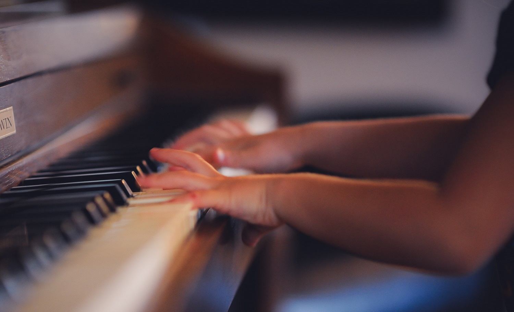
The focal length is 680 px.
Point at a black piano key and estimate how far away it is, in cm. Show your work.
Position in the image: (79, 184)
Endpoints: (9, 190), (127, 185)
Span in the image = sqrt((127 - 9)^2 + (190 - 185)^2) = 118 px
Actual span ≈ 8.5 cm
Distance from the camera = focal length * actual span / span in the image = 680 * 8.5 / 118 = 49.0 cm
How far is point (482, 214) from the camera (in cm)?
45.6
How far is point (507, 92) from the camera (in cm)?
47.3
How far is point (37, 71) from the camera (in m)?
0.56
